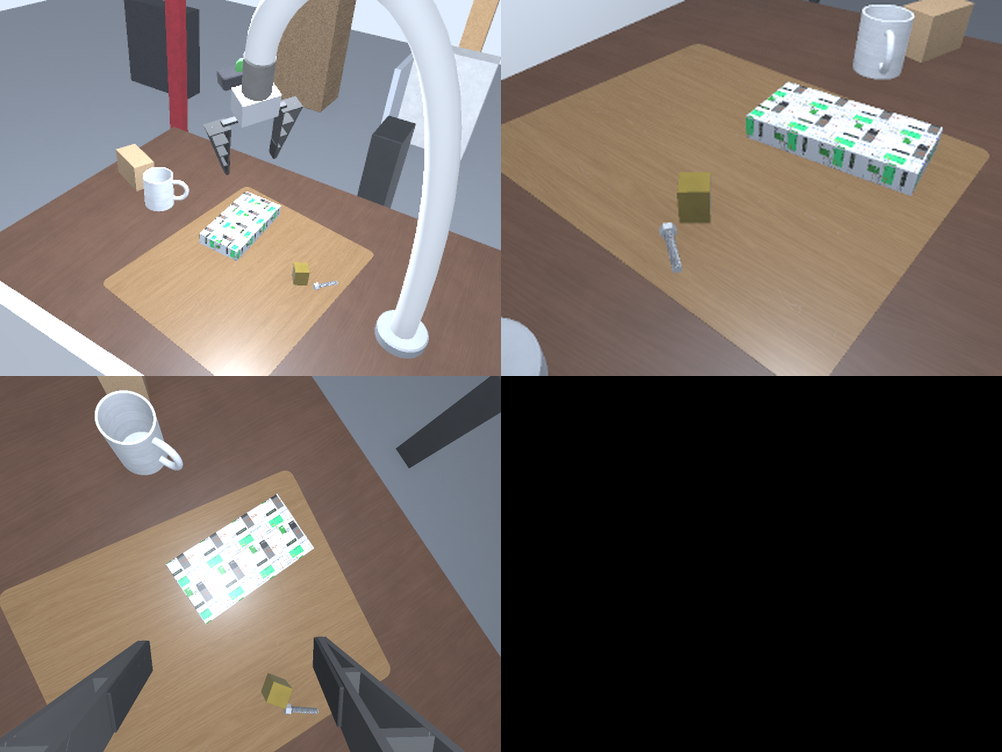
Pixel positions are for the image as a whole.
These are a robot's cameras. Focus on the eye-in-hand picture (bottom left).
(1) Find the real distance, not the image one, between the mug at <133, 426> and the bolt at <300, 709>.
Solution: 18.2 inches
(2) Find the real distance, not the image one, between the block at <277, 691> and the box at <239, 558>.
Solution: 7.1 inches
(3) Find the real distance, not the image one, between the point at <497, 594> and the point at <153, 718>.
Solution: 78.3 inches
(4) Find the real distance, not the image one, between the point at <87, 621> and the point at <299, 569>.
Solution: 11.9 inches
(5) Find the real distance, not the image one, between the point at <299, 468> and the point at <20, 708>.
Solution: 19.7 inches
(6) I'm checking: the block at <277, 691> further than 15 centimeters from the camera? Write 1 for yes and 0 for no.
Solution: 1
